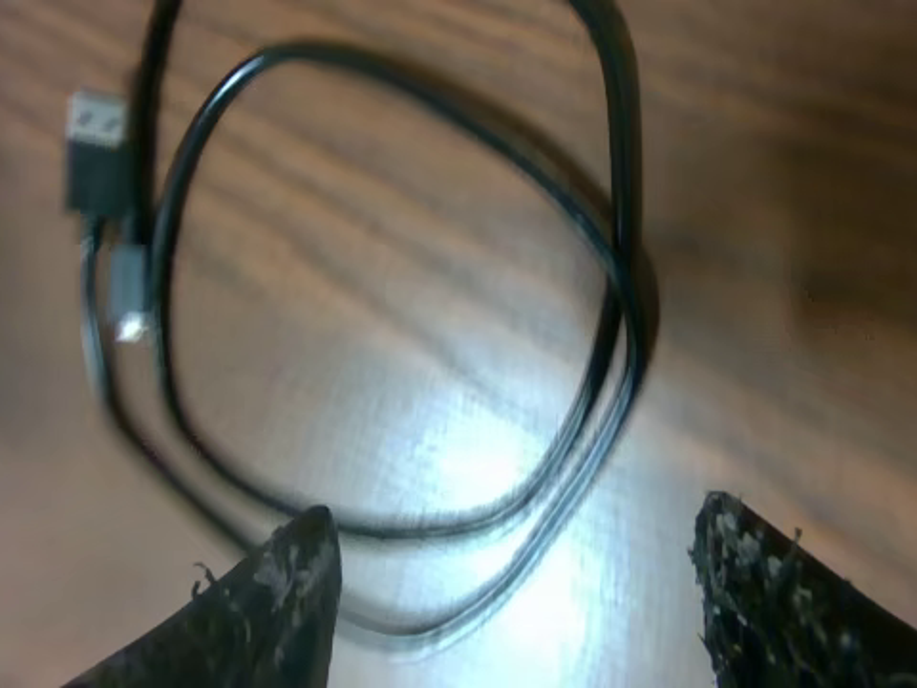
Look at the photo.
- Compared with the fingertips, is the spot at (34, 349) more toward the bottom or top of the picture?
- top
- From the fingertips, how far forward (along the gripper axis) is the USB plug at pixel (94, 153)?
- 0.111 meters
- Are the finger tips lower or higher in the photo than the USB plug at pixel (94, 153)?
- lower
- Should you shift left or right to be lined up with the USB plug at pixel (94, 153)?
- left
